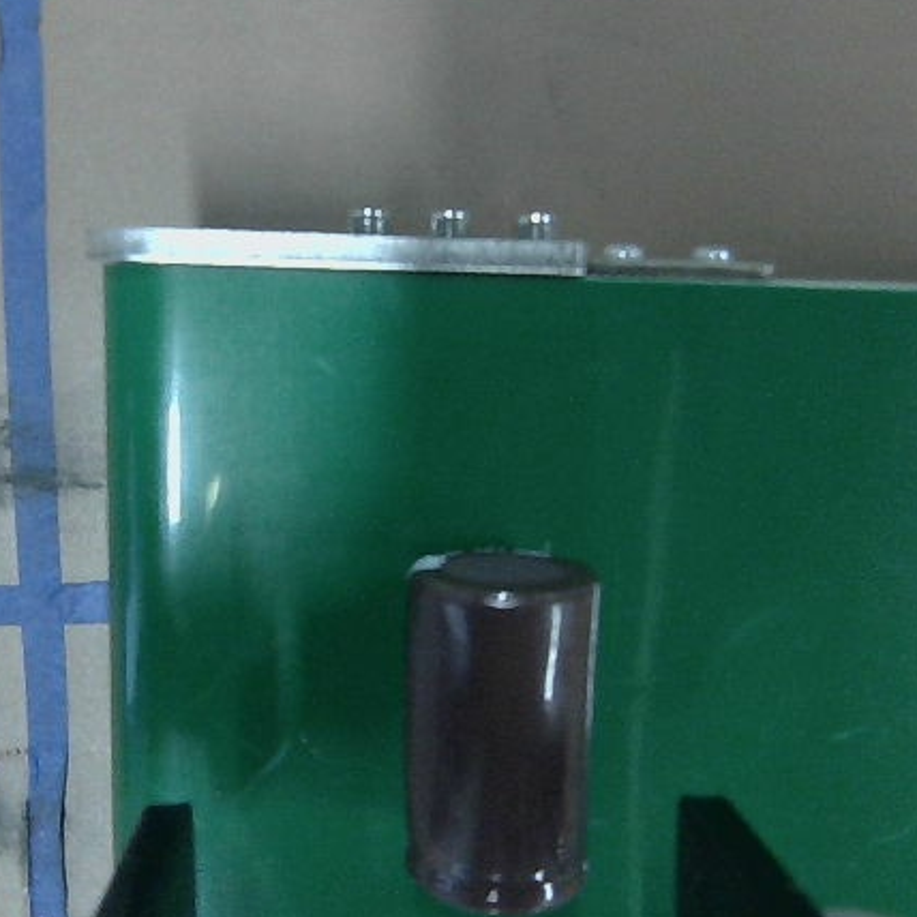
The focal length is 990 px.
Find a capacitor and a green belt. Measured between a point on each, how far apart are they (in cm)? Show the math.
Capacitor: at (502, 733), depth: about 16.5 cm
Green belt: at (817, 525), depth: about 17.8 cm
Difference across the image: about 6.8 cm
Depth difference = 17.8 - 16.5 = 1.3 cm
Total distance = sqrt(difference across the image^2 + depth difference^2) = sqrt(6.8^2 + 1.3^2) = 6.9 cm
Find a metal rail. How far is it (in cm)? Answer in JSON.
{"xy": [367, 245], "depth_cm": 16.3}
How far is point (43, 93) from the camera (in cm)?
22.0
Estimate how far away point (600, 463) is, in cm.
17.3
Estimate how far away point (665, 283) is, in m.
0.168
